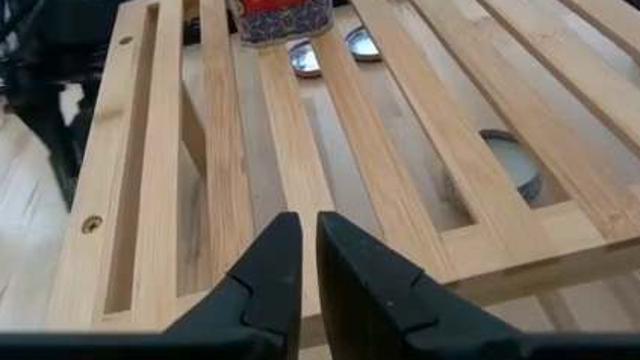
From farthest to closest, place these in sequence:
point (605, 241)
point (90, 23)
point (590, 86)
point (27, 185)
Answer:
point (27, 185) > point (90, 23) > point (590, 86) > point (605, 241)

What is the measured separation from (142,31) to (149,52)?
2.0 centimetres

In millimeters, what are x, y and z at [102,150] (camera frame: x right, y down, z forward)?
(-94, -13, 200)

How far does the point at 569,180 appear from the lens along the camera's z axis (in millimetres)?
154

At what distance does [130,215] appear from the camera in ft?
0.590

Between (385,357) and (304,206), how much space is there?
0.315 feet

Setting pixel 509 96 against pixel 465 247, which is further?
pixel 509 96

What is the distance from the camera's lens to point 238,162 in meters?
0.183

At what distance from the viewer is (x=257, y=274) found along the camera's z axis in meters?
0.074

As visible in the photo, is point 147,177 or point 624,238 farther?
point 147,177

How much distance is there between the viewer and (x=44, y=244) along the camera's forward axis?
40.3cm

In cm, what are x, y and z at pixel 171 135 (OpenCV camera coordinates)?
(-6.4, -1.9, 20.2)

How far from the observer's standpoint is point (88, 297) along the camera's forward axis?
149mm

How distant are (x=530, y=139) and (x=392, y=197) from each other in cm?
4.9

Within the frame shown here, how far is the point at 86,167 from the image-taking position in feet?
0.635

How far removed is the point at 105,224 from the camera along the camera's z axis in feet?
0.552

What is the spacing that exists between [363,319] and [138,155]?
0.156m

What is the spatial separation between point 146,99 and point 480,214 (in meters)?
0.164

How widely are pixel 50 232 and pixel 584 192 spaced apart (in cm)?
41.3

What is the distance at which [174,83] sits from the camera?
228mm

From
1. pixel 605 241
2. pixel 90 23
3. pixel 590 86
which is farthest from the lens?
pixel 90 23

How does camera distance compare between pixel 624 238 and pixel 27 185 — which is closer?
pixel 624 238

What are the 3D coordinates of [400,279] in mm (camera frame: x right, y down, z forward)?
(12, 15, 76)
